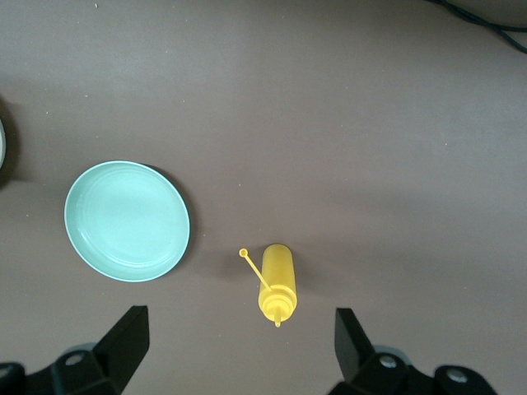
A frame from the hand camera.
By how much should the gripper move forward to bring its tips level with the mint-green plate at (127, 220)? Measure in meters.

0.352

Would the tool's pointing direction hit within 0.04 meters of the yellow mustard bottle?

No.

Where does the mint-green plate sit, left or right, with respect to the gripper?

left

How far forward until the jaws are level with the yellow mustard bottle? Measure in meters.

0.231

